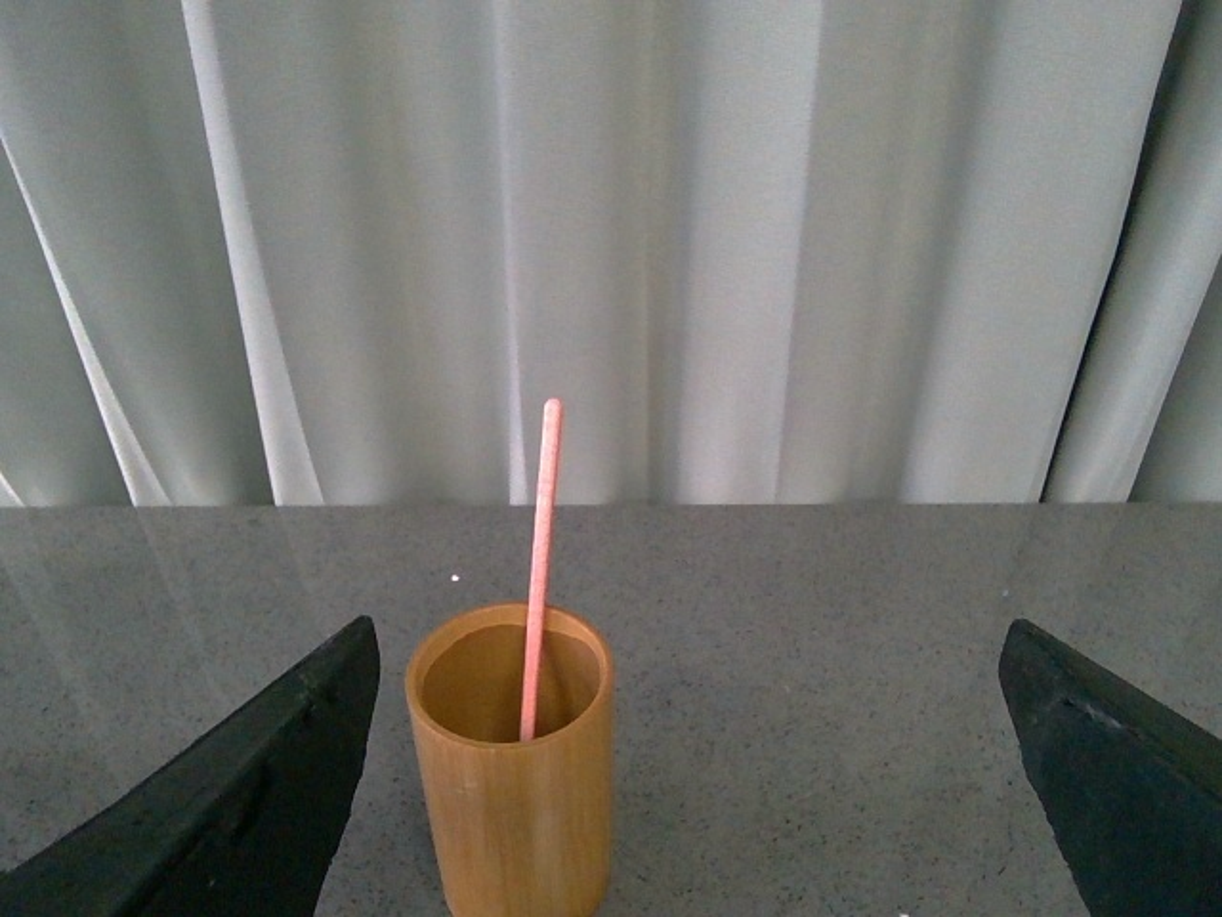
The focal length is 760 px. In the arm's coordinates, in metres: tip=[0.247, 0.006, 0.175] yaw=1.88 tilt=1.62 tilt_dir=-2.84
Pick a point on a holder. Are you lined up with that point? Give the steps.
Holder: at (512, 774)
Where the gripper would land if it went straight down: below the picture
Gap right in the picture ≈ -0.049 m
Gap up in the picture ≈ 0.116 m
Picture right, in the arm's axes = (cos(yaw), sin(yaw)) = (cos(1.88), sin(1.88)) = (-0.304, 0.953)
Picture up, in the arm's axes = (-sin(yaw), cos(yaw)) = (-0.953, -0.304)
Move = gap right × picture right + gap up × picture up = -0.049 × (-0.304, 0.953) + 0.116 × (-0.953, -0.304) = (-0.096, -0.082) m
Goal = tip + move = (0.247, 0.006) + (-0.096, -0.082) = (0.151, -0.076) m
Distance to move = √((-0.096)² + (-0.082)²) = 0.126 m
Lined up (within 0.02 m)? 0.126 ≥ 0.02, so no
